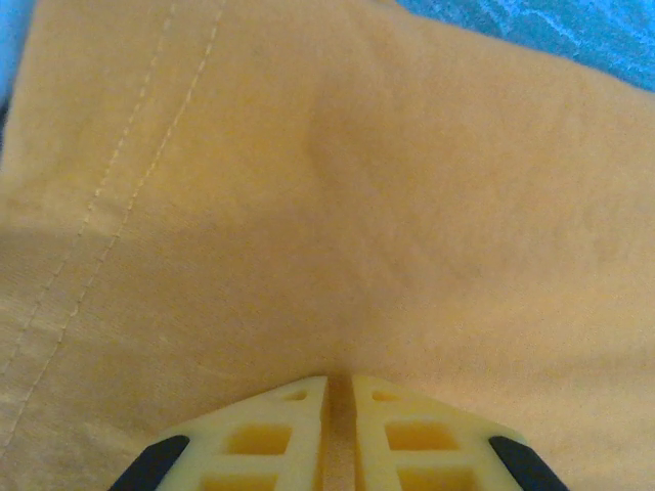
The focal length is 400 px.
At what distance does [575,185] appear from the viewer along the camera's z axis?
0.389 ft

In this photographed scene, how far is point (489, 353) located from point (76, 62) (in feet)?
0.387

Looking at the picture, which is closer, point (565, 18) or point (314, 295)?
point (314, 295)

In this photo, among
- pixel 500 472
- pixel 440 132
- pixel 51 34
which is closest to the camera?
pixel 500 472

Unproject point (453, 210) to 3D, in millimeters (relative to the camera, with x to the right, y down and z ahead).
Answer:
(32, -10, 106)

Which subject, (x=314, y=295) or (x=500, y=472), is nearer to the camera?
(x=500, y=472)

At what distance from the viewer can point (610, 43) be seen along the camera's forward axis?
0.125 m

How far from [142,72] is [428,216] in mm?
75

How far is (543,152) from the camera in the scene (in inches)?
4.56

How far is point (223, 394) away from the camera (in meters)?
0.088

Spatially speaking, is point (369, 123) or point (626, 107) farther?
point (626, 107)

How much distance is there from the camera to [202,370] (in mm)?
87

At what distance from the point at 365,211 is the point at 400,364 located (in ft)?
0.128

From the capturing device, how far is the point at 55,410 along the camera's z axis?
0.080m

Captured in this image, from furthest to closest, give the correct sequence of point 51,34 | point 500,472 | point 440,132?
point 440,132 → point 51,34 → point 500,472

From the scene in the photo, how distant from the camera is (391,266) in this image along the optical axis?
101mm

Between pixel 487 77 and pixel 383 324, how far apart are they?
0.074m

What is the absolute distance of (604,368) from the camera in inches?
4.68

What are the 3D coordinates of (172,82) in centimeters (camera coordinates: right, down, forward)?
(-3.5, -3.6, 8.8)

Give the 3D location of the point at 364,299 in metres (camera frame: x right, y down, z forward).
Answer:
(0.008, 0.013, 0.098)

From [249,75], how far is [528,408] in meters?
0.113

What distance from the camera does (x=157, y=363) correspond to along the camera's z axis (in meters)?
0.086

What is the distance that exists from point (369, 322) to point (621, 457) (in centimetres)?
9.2
